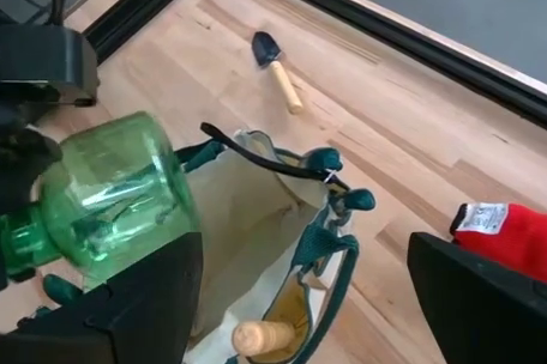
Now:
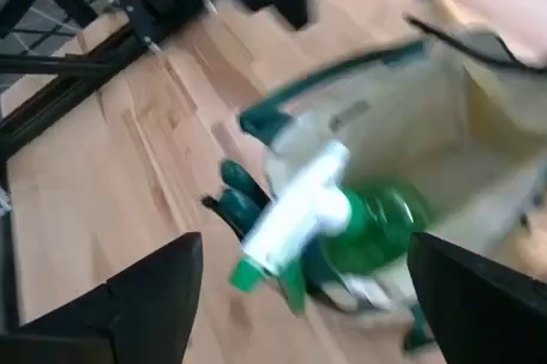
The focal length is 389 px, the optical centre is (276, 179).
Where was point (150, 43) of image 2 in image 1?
[24, 124]
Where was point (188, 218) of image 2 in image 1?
hidden
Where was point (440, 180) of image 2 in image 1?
[279, 240]
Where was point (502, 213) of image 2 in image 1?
[268, 296]
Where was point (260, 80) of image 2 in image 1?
hidden
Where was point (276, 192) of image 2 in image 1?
hidden
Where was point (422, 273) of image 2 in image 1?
on the gripper
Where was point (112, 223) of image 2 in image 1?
out of view
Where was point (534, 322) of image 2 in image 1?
on the gripper
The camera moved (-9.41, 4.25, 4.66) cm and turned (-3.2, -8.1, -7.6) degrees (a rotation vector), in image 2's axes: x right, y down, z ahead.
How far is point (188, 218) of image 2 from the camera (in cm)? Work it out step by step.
Same point in image 1: hidden, so can't triangulate
Depth by eye ≈ 43.7 cm
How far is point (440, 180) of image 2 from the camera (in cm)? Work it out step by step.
Same point in image 1: (279, 240)
Lens distortion: small
Without the rotation = (279, 240) rotated by (3.2, 8.1, 7.6) degrees = (327, 222)
Disparity in x = 327 - 440 = -113 px
Pixels from centre = 327 - 276 = 51 px
Depth = (focal length * move right - pixels from centre * move ahead) / disparity = (389 * (-9.41) - 51 * 4.66) / (-113) = (-3660.49 - 237.66) / (-113) = -3898.15 / (-113) = 34.5 cm
